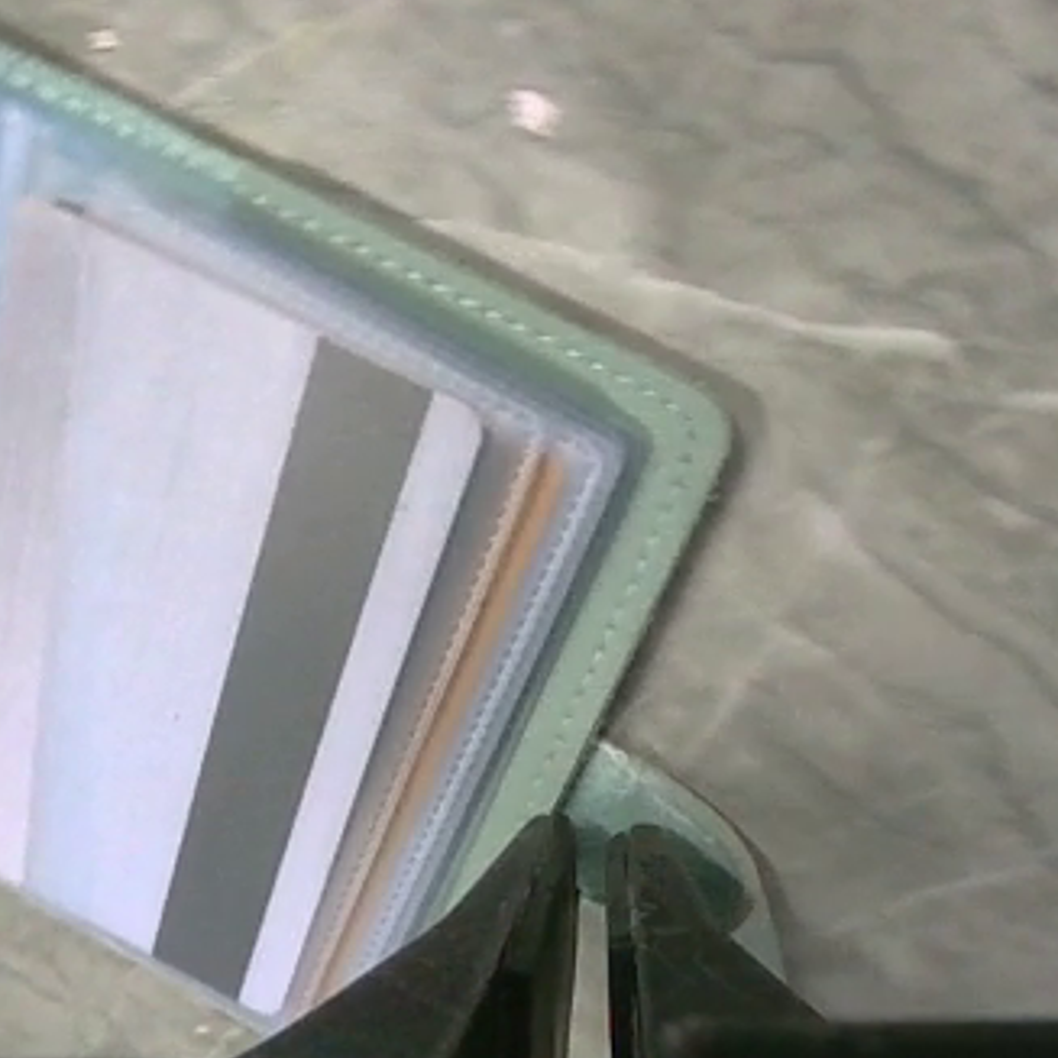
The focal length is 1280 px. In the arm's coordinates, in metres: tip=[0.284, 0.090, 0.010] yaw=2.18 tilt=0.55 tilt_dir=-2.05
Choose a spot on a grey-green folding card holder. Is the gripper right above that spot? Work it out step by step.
Grey-green folding card holder: pixel (72, 473)
Going straight down, the gripper lands at: (620, 820)
Error right in the image ≈ -0.067 m
Error up in the image ≈ 0.038 m
Image right, in the arm's axes = (cos(yaw), sin(yaw)) = (cos(2.18), sin(2.18)) = (-0.572, 0.820)
Image up, in the arm's axes = (-sin(yaw), cos(yaw)) = (-0.820, -0.572)
Move = error right × image right + error up × image up = -0.067 × (-0.572, 0.820) + 0.038 × (-0.820, -0.572) = (0.007, -0.077) m
Target = tip + move = (0.284, 0.090) + (0.007, -0.077) = (0.291, 0.013) m
Length of the move = √(0.007² + (-0.077)²) = 0.077 m
Lined up (within 0.02 m)? 0.077 ≥ 0.02, so no
